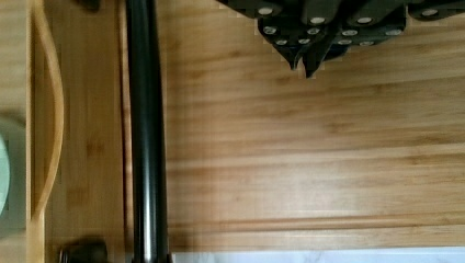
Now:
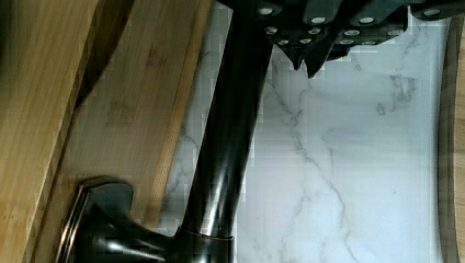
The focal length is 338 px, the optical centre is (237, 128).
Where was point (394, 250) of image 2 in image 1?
hidden
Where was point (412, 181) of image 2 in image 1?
hidden
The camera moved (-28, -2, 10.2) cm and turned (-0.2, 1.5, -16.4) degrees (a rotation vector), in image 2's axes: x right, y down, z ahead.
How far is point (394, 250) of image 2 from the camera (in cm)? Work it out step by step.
Match in image 1: hidden, so can't triangulate
Depth ≈ 20.4 cm
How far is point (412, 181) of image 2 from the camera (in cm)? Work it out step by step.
Match in image 1: hidden, so can't triangulate
Depth ≈ 20.9 cm
